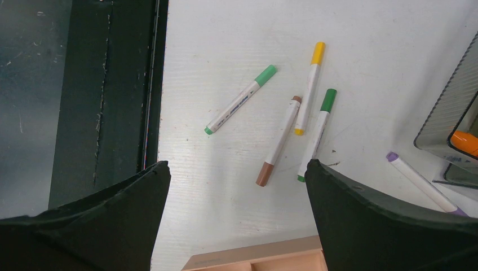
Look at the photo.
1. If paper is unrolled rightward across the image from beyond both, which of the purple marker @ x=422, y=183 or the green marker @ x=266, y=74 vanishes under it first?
the green marker
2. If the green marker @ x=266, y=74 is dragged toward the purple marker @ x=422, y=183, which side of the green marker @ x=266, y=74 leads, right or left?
right
